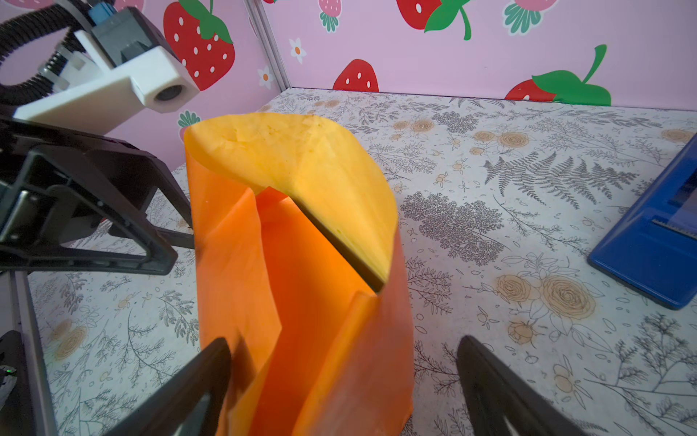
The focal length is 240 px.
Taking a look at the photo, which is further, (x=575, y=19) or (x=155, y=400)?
(x=575, y=19)

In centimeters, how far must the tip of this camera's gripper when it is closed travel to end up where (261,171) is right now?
9.0

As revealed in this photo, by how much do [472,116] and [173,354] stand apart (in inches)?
21.68

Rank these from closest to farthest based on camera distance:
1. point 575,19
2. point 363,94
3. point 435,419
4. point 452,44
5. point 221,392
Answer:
point 221,392, point 435,419, point 575,19, point 452,44, point 363,94

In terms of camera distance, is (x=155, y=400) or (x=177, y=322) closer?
(x=155, y=400)

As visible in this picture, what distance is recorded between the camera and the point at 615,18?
345mm

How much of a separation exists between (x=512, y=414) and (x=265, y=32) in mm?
888

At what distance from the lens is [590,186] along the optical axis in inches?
11.49

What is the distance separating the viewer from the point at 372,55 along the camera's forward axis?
1.936 feet

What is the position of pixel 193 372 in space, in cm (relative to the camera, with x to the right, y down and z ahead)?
(-4.6, 4.6, 7.5)

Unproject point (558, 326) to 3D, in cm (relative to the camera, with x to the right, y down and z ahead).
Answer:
(18.3, 9.2, 21.0)

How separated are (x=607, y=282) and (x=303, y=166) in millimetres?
291

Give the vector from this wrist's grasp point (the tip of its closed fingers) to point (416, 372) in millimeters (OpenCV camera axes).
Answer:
(64, 79, 117)

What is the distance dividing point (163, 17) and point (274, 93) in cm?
31.9

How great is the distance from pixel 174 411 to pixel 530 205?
0.357m

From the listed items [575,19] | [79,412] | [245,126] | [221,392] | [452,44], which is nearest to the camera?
[221,392]

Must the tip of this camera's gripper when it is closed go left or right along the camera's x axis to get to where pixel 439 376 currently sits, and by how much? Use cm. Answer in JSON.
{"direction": "right", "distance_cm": 8.1}

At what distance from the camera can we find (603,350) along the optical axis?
19.3 cm

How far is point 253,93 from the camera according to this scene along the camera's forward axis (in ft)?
2.469

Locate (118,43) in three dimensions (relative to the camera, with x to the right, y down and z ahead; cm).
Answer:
(-13.4, -9.4, 14.5)

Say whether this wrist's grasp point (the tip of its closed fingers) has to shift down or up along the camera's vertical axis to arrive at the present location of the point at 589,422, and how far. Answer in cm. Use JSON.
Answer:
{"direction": "down", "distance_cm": 8.7}

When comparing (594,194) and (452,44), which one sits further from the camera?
(452,44)

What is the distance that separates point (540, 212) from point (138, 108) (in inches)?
15.60

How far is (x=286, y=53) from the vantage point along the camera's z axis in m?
0.737

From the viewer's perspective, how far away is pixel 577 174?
307 mm

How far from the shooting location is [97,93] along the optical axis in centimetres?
14.4

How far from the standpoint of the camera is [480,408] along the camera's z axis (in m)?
0.081
